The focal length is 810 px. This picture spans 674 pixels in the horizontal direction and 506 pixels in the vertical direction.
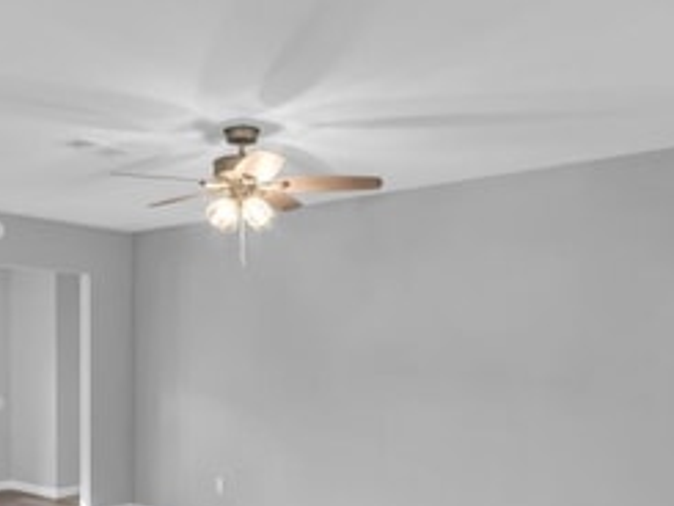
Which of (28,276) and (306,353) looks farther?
(28,276)

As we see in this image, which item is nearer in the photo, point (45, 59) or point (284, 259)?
point (45, 59)

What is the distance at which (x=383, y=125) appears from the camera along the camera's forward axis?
3.82 m

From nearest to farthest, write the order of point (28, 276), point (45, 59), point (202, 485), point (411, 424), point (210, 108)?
point (45, 59) < point (210, 108) < point (411, 424) < point (202, 485) < point (28, 276)

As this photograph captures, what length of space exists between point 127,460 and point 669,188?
444 cm

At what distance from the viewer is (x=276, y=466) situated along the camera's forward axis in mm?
5658

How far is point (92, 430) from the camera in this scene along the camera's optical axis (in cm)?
620

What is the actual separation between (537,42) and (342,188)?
36.8 inches

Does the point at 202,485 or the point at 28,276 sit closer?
the point at 202,485

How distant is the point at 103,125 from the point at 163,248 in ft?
9.48

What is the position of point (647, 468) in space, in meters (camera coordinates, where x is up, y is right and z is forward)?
(-1.15, 1.59, 4.38)

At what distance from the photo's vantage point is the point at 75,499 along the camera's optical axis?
7065 mm

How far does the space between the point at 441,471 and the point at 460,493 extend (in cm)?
17

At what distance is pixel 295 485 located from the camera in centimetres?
556

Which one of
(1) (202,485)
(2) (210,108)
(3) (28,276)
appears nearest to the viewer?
(2) (210,108)

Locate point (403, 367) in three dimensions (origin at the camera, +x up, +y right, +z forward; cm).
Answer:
(-74, 40, 521)

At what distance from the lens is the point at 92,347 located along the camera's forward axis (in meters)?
6.30

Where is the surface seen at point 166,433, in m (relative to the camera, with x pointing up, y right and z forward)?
(-1.46, -1.39, 6.30)

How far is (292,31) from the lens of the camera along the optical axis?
2750mm

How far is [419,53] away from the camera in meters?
3.00

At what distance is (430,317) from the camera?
515 centimetres

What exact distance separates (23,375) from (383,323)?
415 cm

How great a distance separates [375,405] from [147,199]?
2.03m
